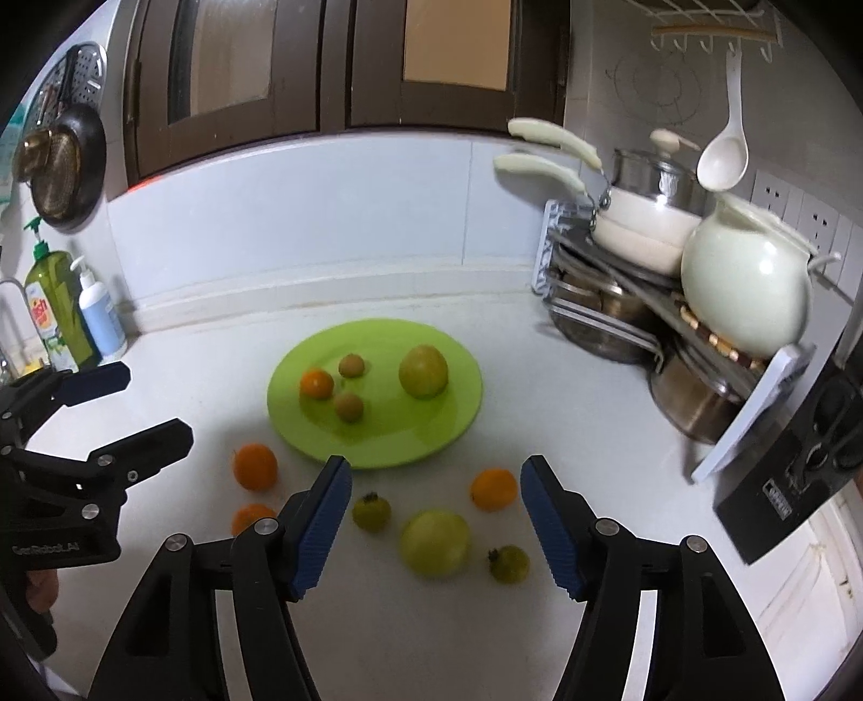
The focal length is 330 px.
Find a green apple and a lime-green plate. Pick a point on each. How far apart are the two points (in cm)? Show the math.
Green apple: pixel (435, 543), depth ≈ 19.0 cm
Lime-green plate: pixel (432, 432), depth ≈ 29.4 cm
Offset across the image ≈ 5.4 cm
Depth offset = 29.4 - 19.0 = 10.4 cm
Straight-line distance = √(offset across the image² + depth offset²) = √(5.4² + 10.4²) = 11.7 cm
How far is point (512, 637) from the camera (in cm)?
16.8
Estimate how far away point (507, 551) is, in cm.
20.2
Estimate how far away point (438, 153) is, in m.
0.40
